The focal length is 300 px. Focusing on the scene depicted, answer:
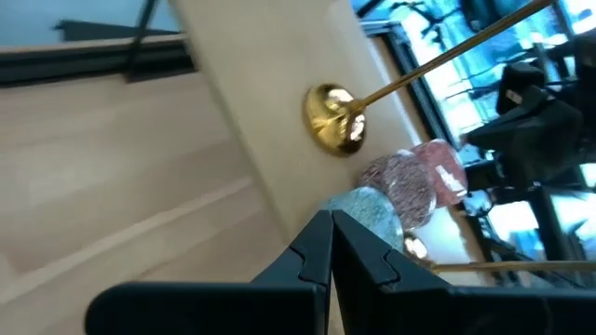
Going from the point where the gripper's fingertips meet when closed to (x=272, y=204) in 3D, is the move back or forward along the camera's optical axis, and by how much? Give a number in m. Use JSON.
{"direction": "forward", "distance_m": 0.092}

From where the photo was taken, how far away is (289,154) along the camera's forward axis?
8.60 inches

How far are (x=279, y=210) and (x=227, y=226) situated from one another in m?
0.149

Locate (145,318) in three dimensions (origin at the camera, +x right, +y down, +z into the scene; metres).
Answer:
(-0.019, 0.018, 0.036)

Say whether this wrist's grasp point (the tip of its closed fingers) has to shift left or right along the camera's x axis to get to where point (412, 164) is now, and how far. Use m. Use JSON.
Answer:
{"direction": "right", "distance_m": 0.079}

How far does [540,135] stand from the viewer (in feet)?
0.915

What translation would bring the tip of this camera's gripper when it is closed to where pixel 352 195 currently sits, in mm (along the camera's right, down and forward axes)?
(23, -3, 85)

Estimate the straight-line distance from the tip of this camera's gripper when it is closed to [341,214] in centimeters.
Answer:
1.0

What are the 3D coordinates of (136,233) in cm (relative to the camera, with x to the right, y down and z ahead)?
(-15.1, 5.8, 27.5)

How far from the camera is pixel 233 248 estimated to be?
0.327 meters

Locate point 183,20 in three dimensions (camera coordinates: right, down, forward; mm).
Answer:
(-77, -98, 196)

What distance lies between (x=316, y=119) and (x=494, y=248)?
60.2 cm

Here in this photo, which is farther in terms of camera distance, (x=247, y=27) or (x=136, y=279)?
(x=136, y=279)

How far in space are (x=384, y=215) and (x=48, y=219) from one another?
0.262 m

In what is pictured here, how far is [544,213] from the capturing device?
83.8 centimetres

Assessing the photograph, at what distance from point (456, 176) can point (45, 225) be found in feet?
1.155

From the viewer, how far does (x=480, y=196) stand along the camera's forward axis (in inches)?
25.43

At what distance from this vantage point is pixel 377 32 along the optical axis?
23.80 inches

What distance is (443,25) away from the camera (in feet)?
8.473

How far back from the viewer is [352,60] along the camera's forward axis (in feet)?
0.974

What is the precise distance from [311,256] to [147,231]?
260 mm

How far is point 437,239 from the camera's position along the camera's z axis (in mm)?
303

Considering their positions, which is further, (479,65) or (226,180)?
(479,65)

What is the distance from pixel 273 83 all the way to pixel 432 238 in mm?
215

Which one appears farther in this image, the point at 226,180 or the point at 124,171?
the point at 226,180

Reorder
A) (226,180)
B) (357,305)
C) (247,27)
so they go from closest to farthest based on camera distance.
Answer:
(357,305)
(247,27)
(226,180)

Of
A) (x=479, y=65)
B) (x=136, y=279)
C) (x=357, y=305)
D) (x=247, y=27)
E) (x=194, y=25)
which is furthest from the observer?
(x=479, y=65)
